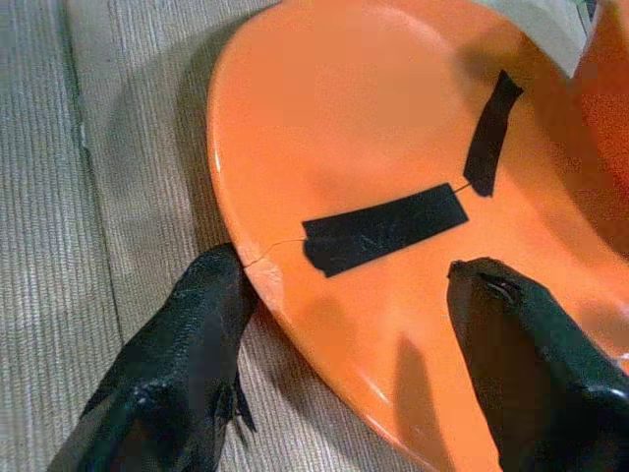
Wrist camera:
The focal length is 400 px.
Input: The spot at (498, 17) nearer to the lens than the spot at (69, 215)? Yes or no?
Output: no
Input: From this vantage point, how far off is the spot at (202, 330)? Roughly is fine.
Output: 7 cm
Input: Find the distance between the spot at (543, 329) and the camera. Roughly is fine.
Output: 7 cm
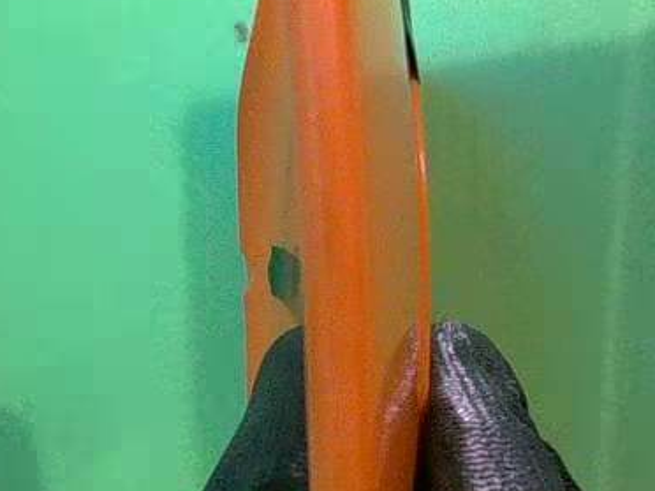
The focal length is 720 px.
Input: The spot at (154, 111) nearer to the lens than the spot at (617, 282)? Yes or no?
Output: no
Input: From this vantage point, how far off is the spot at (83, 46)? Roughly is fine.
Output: 31 cm
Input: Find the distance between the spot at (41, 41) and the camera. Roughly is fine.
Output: 32 cm
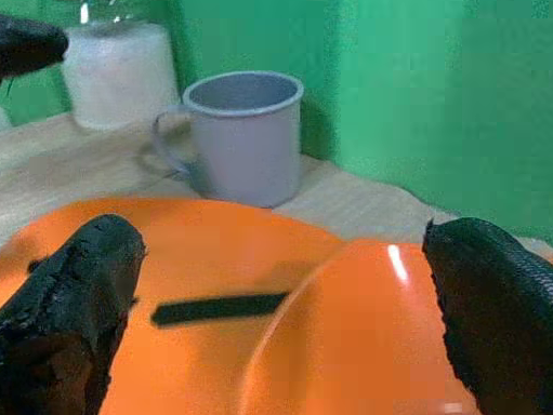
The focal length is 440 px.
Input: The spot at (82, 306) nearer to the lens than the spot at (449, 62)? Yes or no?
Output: yes
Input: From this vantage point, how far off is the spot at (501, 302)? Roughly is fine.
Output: 7 cm
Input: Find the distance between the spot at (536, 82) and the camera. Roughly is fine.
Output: 23 cm
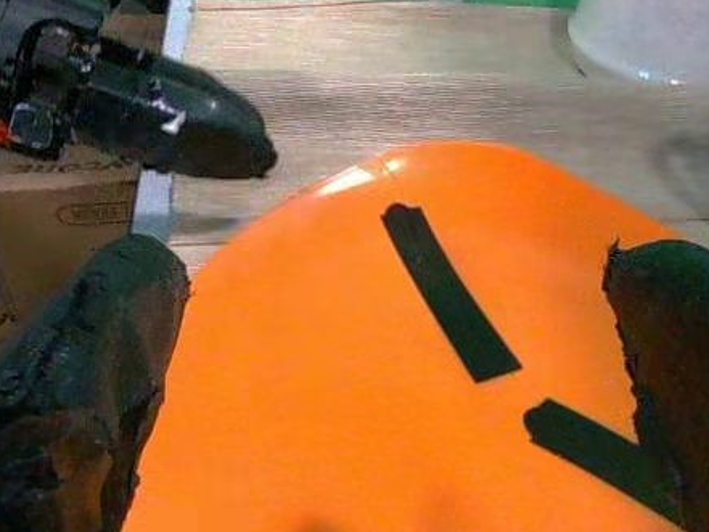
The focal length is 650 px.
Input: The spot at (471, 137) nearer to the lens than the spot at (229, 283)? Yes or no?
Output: no
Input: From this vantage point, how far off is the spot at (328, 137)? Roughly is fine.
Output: 27 cm
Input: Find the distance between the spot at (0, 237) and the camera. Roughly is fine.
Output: 54 cm
